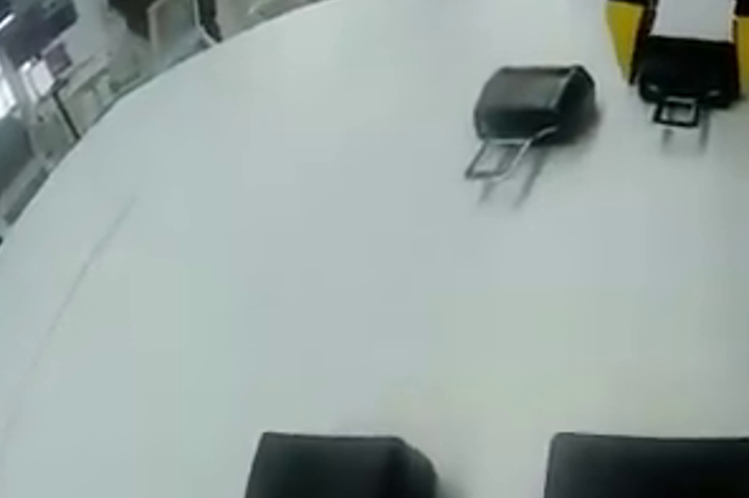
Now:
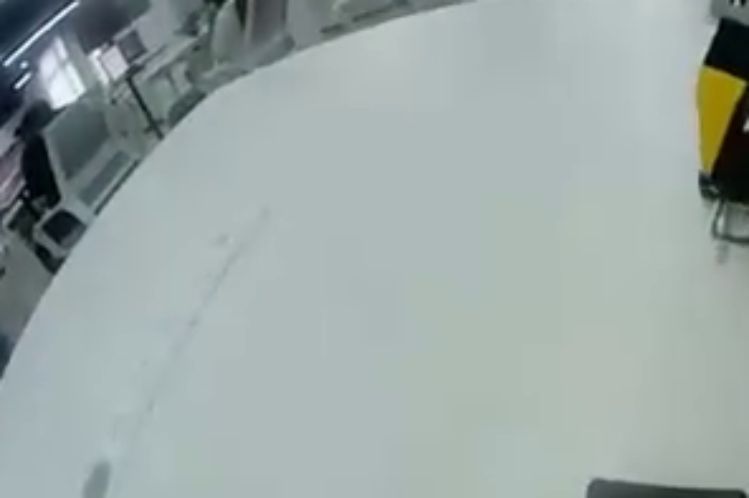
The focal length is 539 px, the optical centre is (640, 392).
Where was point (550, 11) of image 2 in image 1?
out of view
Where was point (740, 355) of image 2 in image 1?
[476, 283]
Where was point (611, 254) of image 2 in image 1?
[378, 200]
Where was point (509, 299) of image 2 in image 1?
[279, 255]
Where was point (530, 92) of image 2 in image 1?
[363, 64]
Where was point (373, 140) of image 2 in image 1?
[221, 126]
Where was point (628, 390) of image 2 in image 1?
[356, 330]
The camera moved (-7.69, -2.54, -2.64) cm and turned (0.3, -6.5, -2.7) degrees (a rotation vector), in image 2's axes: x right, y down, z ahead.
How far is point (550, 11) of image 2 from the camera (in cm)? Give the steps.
In image 1: out of view, so can't triangulate
Estimated depth ≈ 49.1 cm
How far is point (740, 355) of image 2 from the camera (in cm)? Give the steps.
In image 1: (476, 283)
Lens distortion: too large to triangulate
Estimated depth ≈ 21.8 cm
